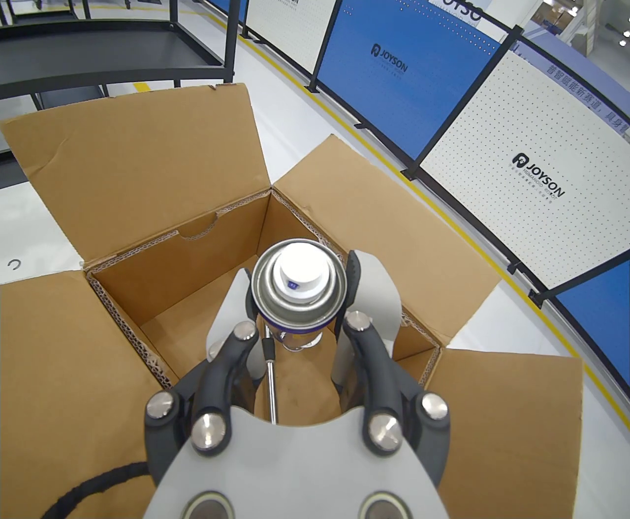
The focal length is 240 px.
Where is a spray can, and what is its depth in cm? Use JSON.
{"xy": [298, 278], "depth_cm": 8.8}
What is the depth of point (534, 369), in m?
0.18
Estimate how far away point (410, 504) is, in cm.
4.6
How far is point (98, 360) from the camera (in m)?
0.17
